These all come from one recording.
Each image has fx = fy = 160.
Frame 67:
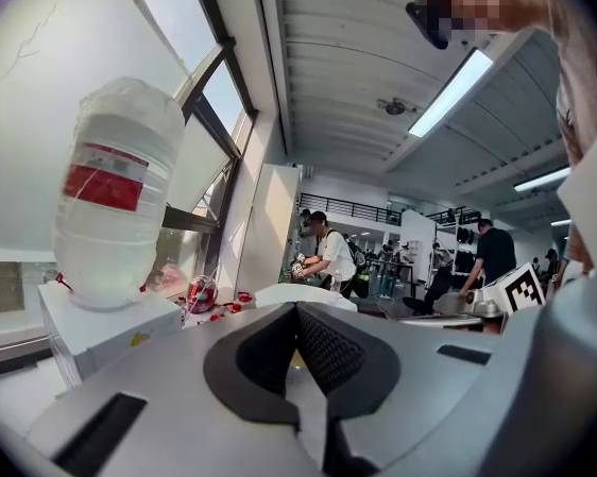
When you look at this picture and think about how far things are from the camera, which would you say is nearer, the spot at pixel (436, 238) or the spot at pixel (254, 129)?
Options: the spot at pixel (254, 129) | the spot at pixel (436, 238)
the spot at pixel (254, 129)
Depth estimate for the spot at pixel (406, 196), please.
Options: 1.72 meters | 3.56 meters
3.56 meters
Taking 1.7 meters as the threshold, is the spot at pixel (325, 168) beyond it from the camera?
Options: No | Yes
Yes
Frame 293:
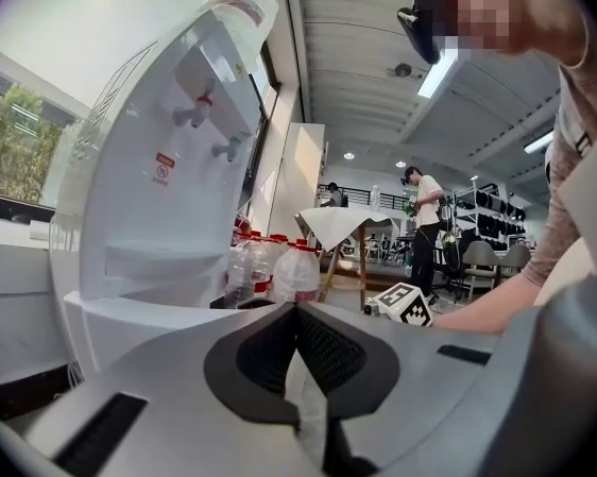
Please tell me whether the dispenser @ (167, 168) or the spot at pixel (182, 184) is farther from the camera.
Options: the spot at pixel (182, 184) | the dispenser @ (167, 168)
the spot at pixel (182, 184)
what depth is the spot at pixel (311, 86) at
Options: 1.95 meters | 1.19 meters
1.95 meters
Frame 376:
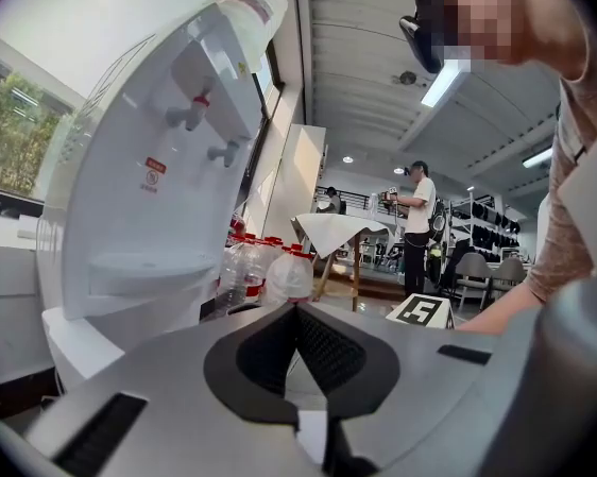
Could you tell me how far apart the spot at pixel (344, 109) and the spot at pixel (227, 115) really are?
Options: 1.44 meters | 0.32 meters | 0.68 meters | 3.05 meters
3.05 meters
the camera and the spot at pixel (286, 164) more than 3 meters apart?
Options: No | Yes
No
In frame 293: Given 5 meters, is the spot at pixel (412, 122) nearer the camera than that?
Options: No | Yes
Yes
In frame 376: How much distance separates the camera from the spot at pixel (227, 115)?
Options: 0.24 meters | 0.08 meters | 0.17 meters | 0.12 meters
0.24 meters
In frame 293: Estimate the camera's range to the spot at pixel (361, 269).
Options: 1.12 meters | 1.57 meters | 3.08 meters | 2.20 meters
1.12 meters
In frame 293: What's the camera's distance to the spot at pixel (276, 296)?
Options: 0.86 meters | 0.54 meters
0.86 meters
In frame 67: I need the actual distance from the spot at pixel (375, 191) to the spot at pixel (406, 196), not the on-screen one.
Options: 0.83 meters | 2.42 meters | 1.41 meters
0.83 meters
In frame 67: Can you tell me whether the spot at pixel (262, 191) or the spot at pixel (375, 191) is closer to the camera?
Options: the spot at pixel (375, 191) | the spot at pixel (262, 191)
the spot at pixel (262, 191)
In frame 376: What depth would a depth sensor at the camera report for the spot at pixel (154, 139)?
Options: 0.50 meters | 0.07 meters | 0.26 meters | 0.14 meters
0.14 meters
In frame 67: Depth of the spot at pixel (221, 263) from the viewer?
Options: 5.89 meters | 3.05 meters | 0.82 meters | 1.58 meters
1.58 meters
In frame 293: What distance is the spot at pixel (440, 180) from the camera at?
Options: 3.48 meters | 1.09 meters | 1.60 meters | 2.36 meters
3.48 meters
